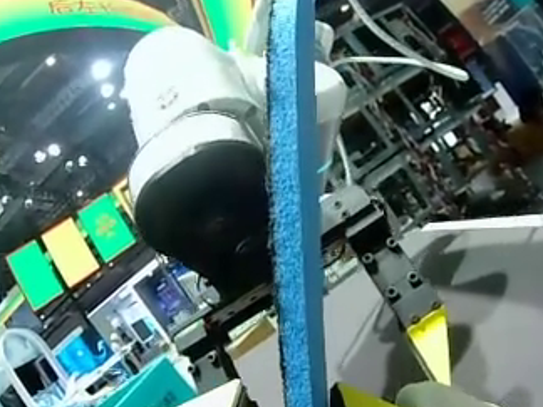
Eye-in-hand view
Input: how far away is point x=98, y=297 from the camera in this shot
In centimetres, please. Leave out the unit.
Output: 602
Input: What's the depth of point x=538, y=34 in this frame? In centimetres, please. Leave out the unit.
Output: 141
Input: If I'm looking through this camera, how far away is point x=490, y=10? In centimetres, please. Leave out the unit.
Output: 355
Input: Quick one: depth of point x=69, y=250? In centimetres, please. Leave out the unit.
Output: 602
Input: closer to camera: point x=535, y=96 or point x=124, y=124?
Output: point x=535, y=96
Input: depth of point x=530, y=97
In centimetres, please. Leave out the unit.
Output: 299
